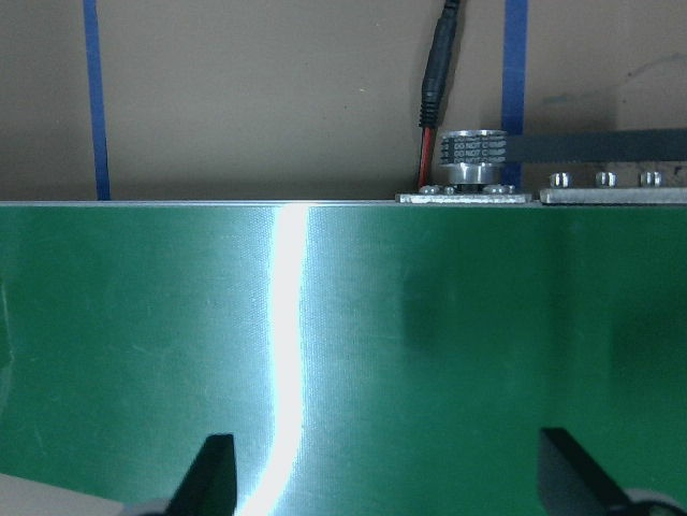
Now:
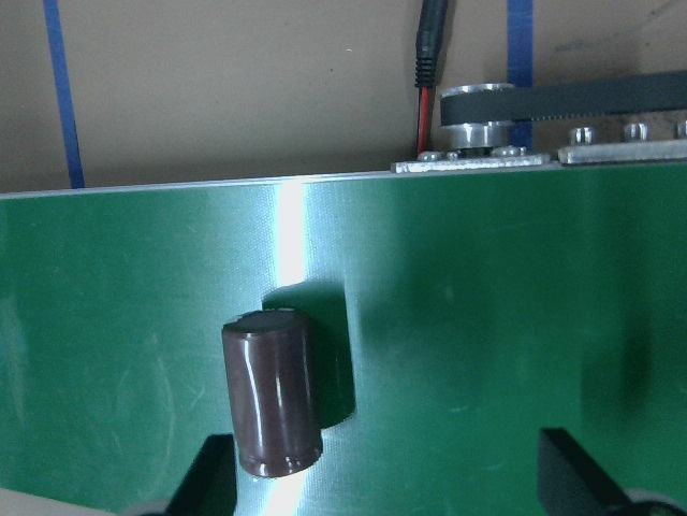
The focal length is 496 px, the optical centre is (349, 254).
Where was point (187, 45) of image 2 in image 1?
[215, 77]
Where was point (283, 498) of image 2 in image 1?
[279, 493]
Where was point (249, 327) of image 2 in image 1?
moved
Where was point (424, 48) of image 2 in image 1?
[429, 94]
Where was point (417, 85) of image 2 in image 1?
[420, 125]
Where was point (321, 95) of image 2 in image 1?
[334, 128]
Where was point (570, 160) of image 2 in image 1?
[548, 201]
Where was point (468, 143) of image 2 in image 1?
[464, 180]
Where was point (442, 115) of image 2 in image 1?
[444, 154]
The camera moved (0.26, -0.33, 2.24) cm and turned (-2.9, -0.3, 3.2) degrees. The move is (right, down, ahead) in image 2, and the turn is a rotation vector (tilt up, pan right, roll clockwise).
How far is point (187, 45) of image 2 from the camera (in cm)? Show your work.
In image 1: (215, 77)
Lens distortion: small
With the camera's turn undone = (215, 77) rotated by (2.9, 0.3, -3.2) degrees = (205, 56)
Parallax in x = 205 - 187 = 18 px
Pixels from centre = 205 - 349 = -144 px
Depth = (focal length * move right - pixels from centre * move ahead) / parallax = (496 * 0.26 - (-144) * 2.24) / 18 = (128.96 - (-322.56)) / 18 = 451.52 / 18 = 25.1 cm
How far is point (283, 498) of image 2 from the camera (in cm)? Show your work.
In image 1: (279, 493)
Lens distortion: small
With the camera's turn undone = (279, 493) rotated by (2.9, 0.3, -3.2) degrees = (296, 466)
Parallax in y = 466 - 498 = -32 px
Pixels from centre = 466 - 254 = 212 px
Depth = (focal length * move down - pixels from centre * move ahead) / parallax = (496 * (-0.33) - 212 * 2.24) / (-32) = (-163.68 - 474.88) / (-32) = -638.56 / (-32) = 20.0 cm
